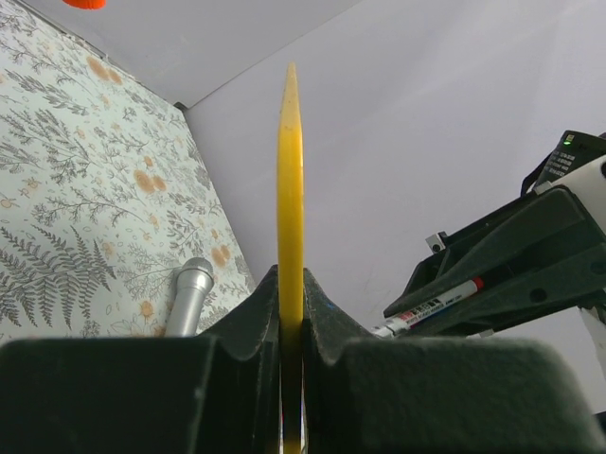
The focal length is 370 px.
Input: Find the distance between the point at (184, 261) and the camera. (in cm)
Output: 54.3cm
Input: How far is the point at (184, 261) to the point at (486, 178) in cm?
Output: 55.9cm
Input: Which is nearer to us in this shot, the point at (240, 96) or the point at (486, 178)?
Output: The point at (486, 178)
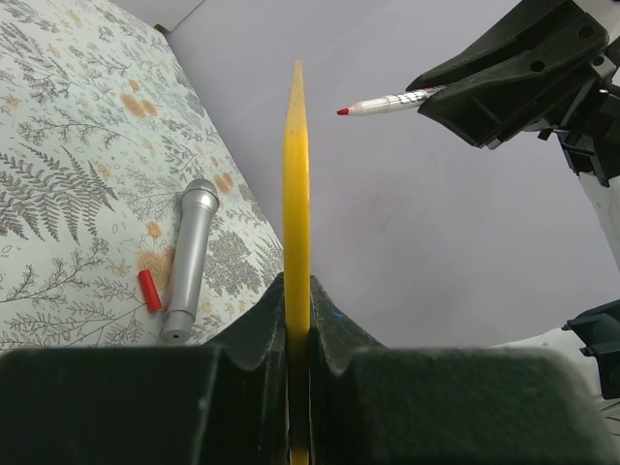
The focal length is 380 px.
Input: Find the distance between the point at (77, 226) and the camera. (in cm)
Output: 33.4cm
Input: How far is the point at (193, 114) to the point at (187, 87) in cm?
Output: 8.2cm
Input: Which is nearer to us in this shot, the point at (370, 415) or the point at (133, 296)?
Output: The point at (370, 415)
